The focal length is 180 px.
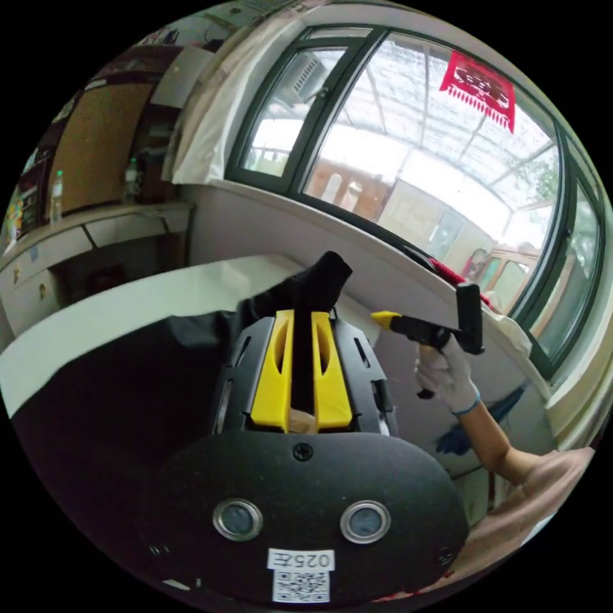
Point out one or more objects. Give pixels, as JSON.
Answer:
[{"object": "black pants", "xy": [122, 382]}, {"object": "white table", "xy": [128, 301]}, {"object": "large window", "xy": [408, 166]}]

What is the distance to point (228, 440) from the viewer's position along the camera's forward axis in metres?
0.05

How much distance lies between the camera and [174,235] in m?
0.91

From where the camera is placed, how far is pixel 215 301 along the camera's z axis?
0.31 meters

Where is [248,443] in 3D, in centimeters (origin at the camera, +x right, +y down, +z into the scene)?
(-2.2, 4.6, 4.9)

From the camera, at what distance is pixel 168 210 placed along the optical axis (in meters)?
0.78

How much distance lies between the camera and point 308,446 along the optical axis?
5.0cm

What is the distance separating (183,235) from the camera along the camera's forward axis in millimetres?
963

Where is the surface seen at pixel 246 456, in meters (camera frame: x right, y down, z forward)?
(-0.021, 0.048, 0.045)

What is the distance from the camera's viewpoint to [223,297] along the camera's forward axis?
333 mm

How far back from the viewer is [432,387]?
18.9cm
